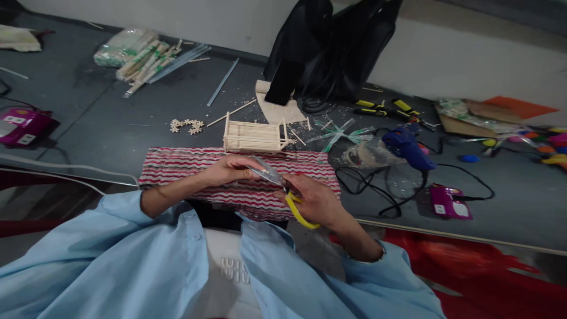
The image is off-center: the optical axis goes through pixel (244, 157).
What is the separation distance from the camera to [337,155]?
1.284 ft

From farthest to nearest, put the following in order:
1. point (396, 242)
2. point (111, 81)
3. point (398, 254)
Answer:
point (396, 242), point (111, 81), point (398, 254)

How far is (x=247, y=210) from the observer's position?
1.050 feet

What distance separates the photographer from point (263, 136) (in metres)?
0.336

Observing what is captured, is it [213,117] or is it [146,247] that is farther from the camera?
[213,117]

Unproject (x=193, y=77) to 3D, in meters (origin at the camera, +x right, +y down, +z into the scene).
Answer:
(-0.159, -0.329, 0.433)

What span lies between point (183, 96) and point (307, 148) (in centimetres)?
40.3

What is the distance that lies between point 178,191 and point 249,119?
29.9 cm

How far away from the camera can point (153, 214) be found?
260mm

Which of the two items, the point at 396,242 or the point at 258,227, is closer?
the point at 258,227

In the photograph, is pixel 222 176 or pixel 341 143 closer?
pixel 222 176

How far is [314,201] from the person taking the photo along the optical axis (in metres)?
0.224

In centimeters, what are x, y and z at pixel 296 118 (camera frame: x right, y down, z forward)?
(15.3, -15.5, 41.5)

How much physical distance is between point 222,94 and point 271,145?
271mm

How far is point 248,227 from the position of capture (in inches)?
10.44

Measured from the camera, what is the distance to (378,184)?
377 mm

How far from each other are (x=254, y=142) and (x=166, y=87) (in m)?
0.349

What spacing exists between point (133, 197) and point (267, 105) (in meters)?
0.437

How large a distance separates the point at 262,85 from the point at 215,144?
28.2 centimetres

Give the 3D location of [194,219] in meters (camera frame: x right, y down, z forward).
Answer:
(-0.094, 0.149, 0.260)

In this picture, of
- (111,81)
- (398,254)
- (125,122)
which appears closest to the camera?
(398,254)

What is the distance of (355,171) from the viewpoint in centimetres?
37.8

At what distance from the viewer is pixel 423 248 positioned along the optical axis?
23.96 inches
